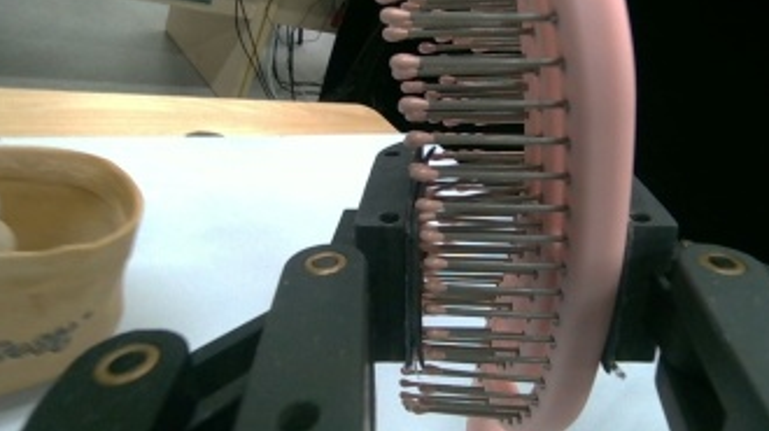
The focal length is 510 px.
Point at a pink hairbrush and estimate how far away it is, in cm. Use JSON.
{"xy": [530, 313], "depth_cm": 8.0}
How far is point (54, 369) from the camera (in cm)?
20.2
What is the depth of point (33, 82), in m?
1.32
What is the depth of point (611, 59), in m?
0.07
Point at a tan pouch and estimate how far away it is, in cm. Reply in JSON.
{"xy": [36, 304], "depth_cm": 18.0}
